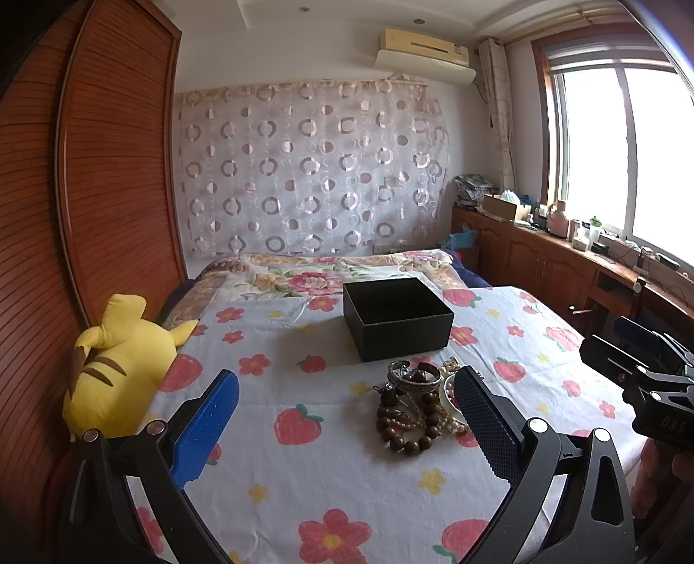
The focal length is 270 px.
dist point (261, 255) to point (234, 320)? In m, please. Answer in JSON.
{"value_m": 1.10}

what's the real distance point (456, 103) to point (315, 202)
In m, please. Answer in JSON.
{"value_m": 1.59}

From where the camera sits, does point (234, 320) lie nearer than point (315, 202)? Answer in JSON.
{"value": true}

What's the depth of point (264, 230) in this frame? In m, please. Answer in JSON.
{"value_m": 2.05}

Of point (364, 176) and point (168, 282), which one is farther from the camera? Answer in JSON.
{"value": "point (364, 176)"}

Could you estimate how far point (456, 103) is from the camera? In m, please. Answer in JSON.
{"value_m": 1.78}

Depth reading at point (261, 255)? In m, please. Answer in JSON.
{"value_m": 1.45}

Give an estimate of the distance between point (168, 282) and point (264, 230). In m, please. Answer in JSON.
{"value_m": 1.13}

